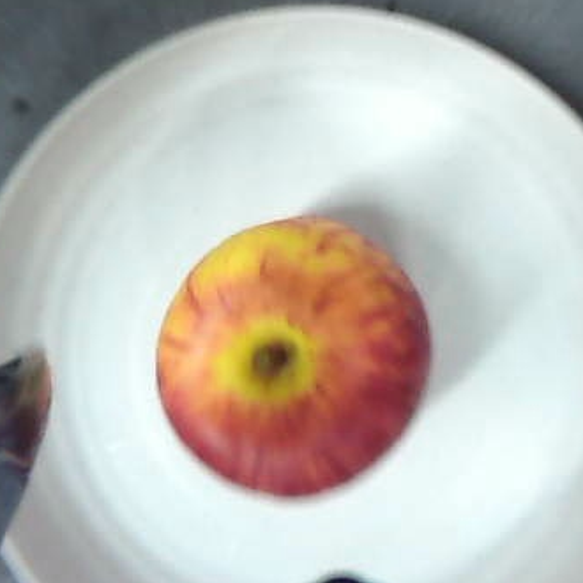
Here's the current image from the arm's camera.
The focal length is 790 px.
How wide does the hand have to open to take the apple seen at <294, 352>?
[A] 19.2 cm [B] 9.3 cm [C] 13.3 cm [D] 6.4 cm
Answer:
D
For this image, determine the depth of the plate seen at <370, 119>.
[A] 24.2 cm [B] 14.7 cm [C] 65.1 cm [D] 39.7 cm
Answer:
A
